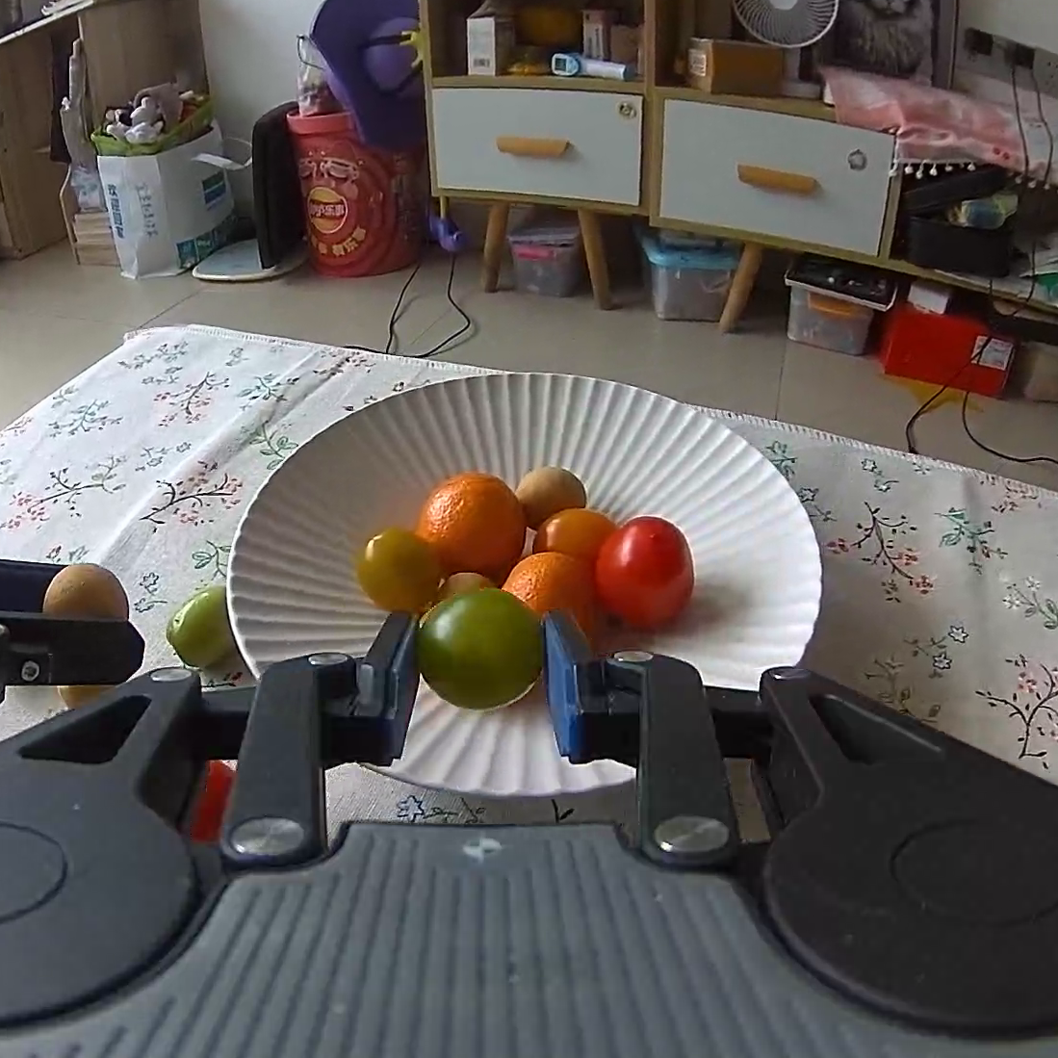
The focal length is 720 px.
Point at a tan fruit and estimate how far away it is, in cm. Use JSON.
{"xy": [551, 490], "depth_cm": 27.8}
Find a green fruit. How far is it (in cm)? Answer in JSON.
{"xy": [481, 642], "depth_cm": 12.7}
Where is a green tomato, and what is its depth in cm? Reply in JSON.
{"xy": [396, 564], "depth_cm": 24.1}
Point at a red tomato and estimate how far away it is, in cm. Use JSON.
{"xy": [647, 560], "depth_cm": 22.4}
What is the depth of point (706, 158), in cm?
97.6
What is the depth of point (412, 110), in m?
1.198
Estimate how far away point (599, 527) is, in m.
0.261
